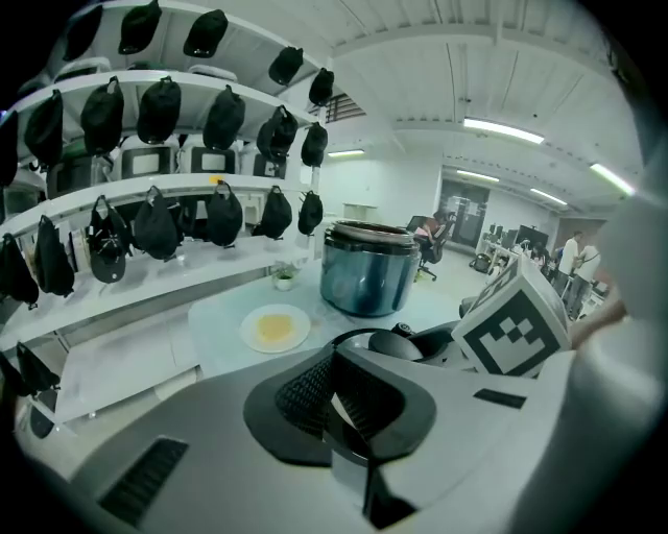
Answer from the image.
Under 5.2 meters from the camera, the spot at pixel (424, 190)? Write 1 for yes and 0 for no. 1
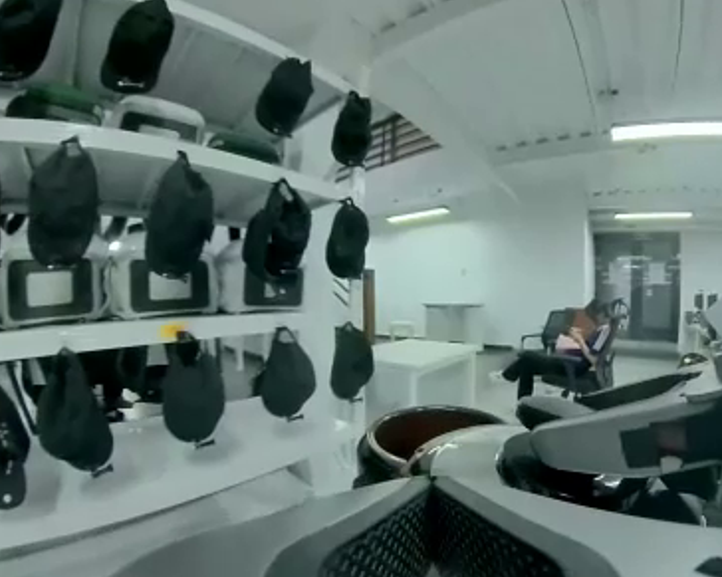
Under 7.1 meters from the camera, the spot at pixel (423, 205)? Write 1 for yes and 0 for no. 1
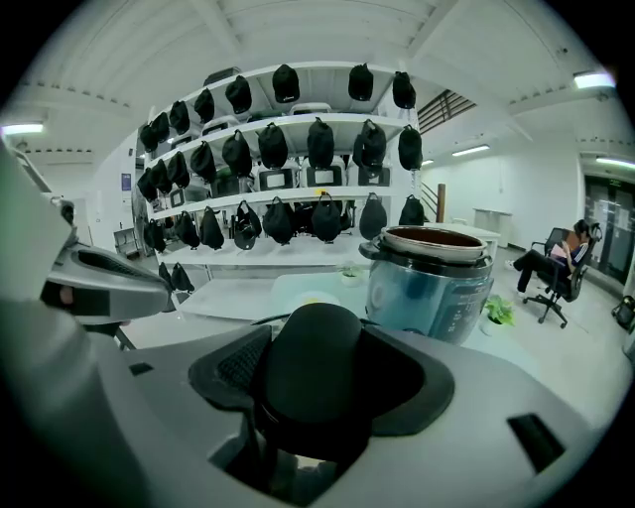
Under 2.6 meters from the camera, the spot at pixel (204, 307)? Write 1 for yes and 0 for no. 1
